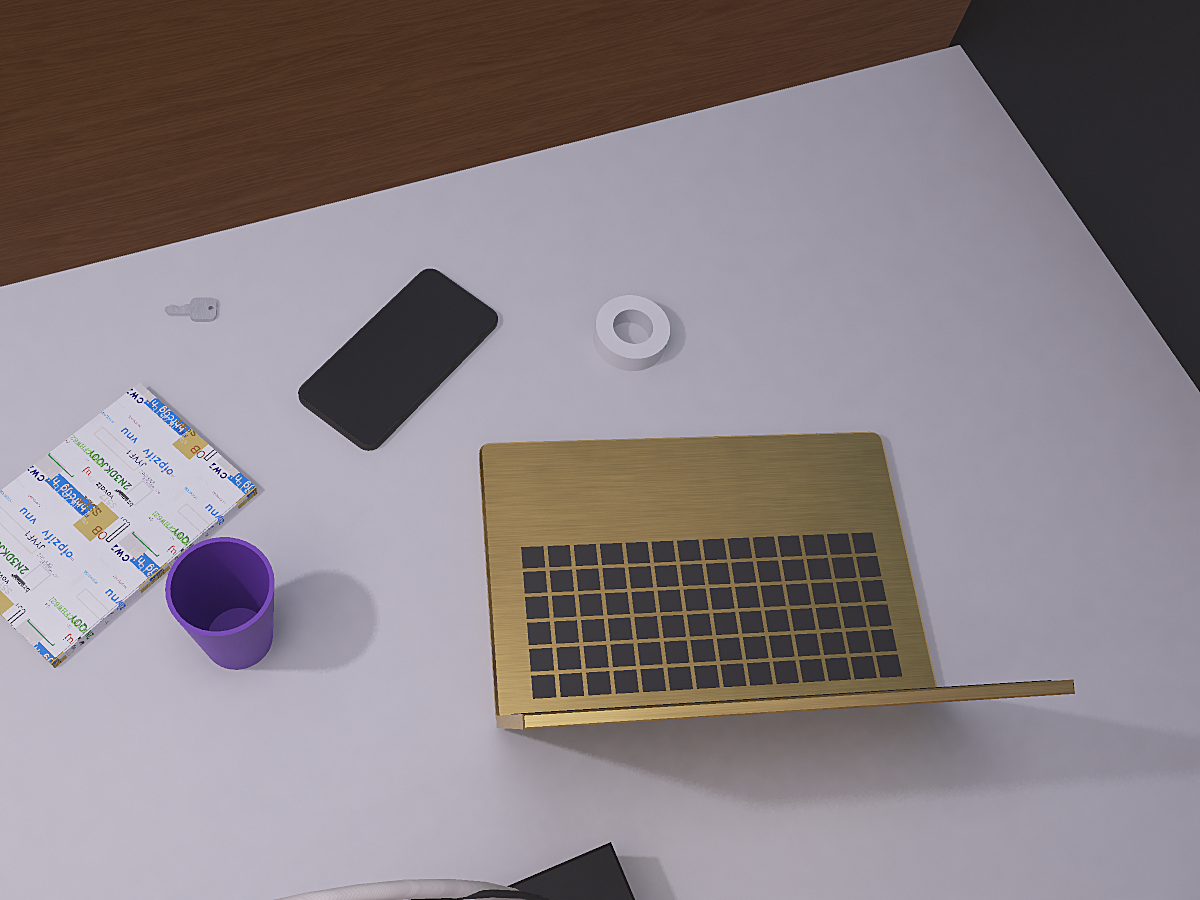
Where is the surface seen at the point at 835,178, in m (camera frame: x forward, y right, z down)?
(1.144, 0.207, -0.238)

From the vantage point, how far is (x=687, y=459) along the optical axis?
982 millimetres

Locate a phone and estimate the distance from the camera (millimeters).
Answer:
(398, 359), 994 millimeters

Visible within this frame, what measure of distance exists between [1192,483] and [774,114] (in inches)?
18.64

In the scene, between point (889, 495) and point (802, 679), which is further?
point (889, 495)

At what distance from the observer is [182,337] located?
989 mm

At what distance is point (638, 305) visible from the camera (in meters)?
1.032

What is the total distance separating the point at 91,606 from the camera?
87.4cm

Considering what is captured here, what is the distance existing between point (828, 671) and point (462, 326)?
0.381 metres

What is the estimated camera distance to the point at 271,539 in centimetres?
92.4

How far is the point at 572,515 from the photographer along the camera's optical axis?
0.949 metres

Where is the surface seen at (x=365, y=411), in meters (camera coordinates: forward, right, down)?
(0.970, -0.175, -0.029)

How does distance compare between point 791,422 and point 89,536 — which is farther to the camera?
point 791,422

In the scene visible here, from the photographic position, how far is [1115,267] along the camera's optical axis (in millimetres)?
1136

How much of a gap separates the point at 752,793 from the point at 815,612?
138 mm

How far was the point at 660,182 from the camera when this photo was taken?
3.663 feet

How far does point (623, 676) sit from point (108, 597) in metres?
0.353

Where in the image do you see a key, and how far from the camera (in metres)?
(196, 309), 0.997 metres

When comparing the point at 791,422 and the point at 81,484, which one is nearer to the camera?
the point at 81,484
